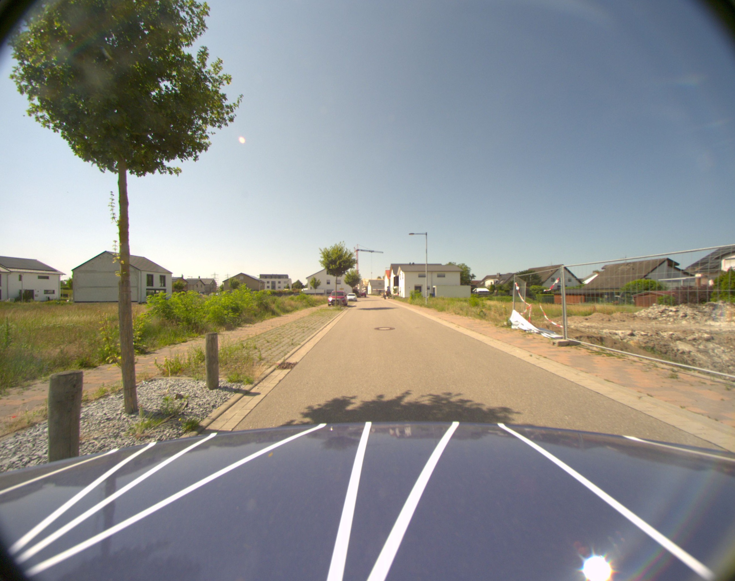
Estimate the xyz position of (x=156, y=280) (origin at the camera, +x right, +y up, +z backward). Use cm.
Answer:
(-4261, 255, -5173)

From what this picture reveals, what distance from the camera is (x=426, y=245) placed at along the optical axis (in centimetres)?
2244

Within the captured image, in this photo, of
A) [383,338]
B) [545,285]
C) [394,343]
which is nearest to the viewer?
[394,343]

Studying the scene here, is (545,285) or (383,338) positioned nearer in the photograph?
(383,338)

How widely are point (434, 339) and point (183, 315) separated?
31.6ft

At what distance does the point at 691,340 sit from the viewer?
866 centimetres

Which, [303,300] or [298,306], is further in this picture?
[303,300]

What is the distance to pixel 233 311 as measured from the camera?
12.0 metres

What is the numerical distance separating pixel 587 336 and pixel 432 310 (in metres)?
10.8

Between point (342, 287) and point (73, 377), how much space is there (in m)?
66.4

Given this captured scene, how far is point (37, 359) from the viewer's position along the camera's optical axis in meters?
4.81

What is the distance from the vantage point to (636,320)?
1226cm

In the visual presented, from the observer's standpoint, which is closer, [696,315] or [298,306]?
[696,315]

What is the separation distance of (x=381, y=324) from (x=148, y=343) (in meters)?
8.84

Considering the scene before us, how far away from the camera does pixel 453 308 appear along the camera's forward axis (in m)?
19.5

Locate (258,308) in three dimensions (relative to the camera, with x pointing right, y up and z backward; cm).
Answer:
(-643, -89, -1500)

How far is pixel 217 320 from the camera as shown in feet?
34.4

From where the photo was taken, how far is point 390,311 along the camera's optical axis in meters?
19.7

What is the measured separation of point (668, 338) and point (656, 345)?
1.15m

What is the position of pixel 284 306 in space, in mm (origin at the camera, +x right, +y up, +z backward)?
(-6032, -952, -18457)

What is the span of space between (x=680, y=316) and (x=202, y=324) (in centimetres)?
2082

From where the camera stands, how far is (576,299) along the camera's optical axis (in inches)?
1663

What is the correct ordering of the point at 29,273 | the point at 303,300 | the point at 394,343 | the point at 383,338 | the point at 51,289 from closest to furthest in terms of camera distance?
the point at 394,343 < the point at 383,338 < the point at 303,300 < the point at 29,273 < the point at 51,289
